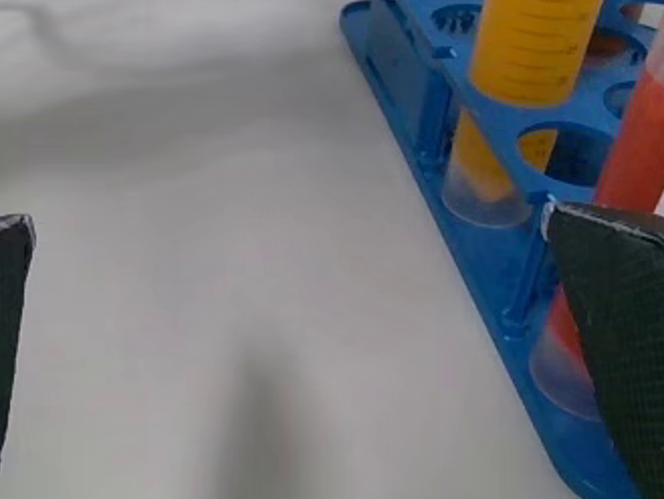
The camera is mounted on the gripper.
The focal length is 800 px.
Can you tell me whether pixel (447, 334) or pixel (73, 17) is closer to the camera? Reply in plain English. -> pixel (447, 334)
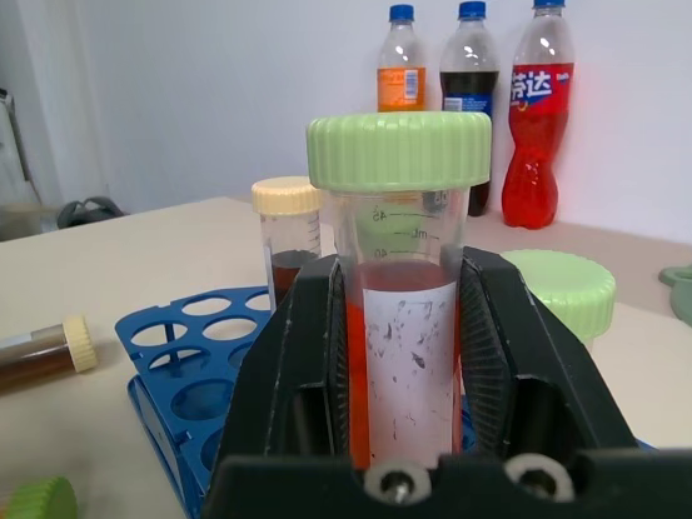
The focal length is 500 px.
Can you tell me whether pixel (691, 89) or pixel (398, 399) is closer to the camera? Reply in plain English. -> pixel (398, 399)
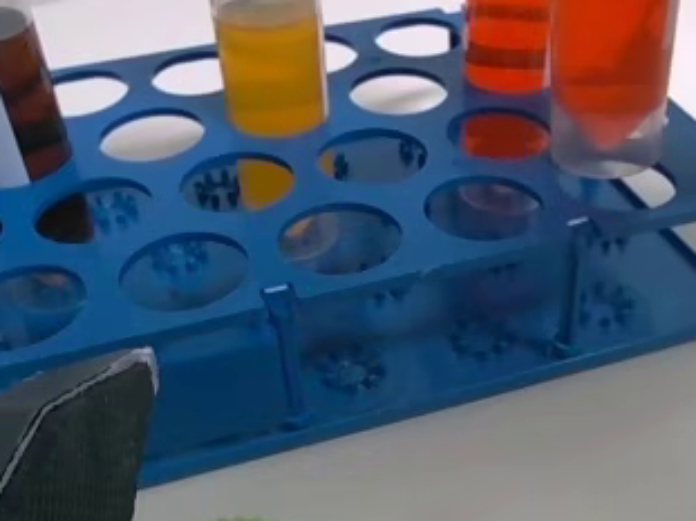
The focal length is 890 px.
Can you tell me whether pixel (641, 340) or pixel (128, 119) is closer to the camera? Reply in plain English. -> pixel (641, 340)
